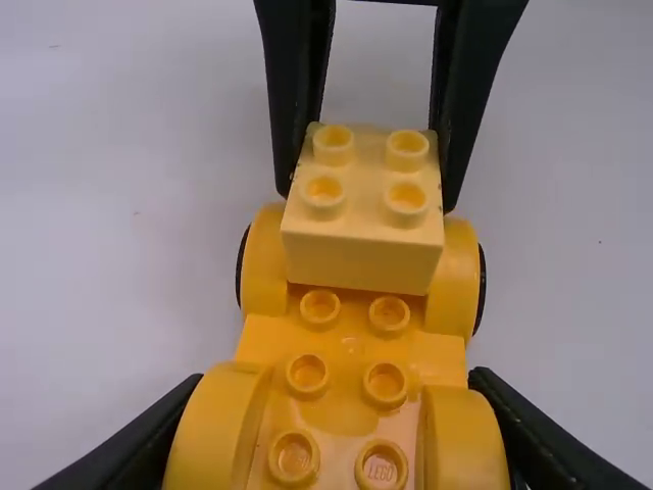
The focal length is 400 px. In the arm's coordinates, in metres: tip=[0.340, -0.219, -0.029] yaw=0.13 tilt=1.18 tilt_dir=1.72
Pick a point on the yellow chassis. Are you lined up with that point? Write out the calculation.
Yellow chassis: at (347, 352)
Going straight down, the gripper lands at: (337, 393)
Error right in the picture ~ 0.003 m
Error up in the picture ~ 0.005 m
Picture right, in the arm's axes = (cos(yaw), sin(yaw)) = (cos(0.13), sin(0.13)) = (0.992, 0.130)
Picture up, in the arm's axes = (-sin(yaw), cos(yaw)) = (-0.130, 0.992)
Move = error right * picture right + error up * picture up = 0.003 * (0.992, 0.130) + 0.005 * (-0.130, 0.992) = (0.002, 0.005) m
Goal = tip + move = (0.340, -0.219) + (0.002, 0.005) = (0.342, -0.214) m
Length of the move = sqrt(0.002**2 + 0.005**2) = 0.005 m
Lined up (within 0.02 m)? 0.005 < 0.02, so yes
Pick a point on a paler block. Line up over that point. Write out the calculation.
Paler block: at (362, 258)
Going straight down, the gripper lands at: (337, 393)
Error right in the picture ~ 0.007 m
Error up in the picture ~ 0.016 m
Picture right, in the arm's axes = (cos(yaw), sin(yaw)) = (cos(0.13), sin(0.13)) = (0.992, 0.130)
Picture up, in the arm's axes = (-sin(yaw), cos(yaw)) = (-0.130, 0.992)
Move = error right * picture right + error up * picture up = 0.007 * (0.992, 0.130) + 0.016 * (-0.130, 0.992) = (0.005, 0.017) m
Goal = tip + move = (0.340, -0.219) + (0.005, 0.017) = (0.345, -0.202) m
Length of the move = sqrt(0.005**2 + 0.017**2) = 0.018 m
Lined up before moving (within 0.02 m)? 0.018 < 0.02, so yes
